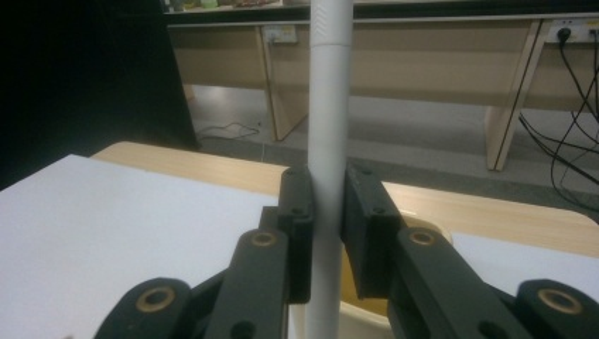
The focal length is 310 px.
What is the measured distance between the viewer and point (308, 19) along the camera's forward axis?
127.3 cm

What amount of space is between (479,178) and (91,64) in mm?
1647

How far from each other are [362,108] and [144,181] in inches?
75.08

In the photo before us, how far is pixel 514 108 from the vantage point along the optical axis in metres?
1.31

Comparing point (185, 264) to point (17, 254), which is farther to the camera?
point (17, 254)

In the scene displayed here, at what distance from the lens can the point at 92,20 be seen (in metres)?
0.99

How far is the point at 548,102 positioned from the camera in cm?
126.5

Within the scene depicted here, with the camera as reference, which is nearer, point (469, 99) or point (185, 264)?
point (185, 264)

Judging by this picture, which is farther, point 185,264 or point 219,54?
point 219,54

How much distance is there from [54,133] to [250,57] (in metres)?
0.92

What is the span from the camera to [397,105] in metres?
2.17

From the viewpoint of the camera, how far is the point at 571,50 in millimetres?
1132

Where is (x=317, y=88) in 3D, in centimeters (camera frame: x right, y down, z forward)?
(0.5, -2.4, 9.1)

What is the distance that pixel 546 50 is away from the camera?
45.74 inches

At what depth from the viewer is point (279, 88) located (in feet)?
5.33

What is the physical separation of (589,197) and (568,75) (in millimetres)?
528

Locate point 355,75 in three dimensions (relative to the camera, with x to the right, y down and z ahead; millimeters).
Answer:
(268, -447, 1461)
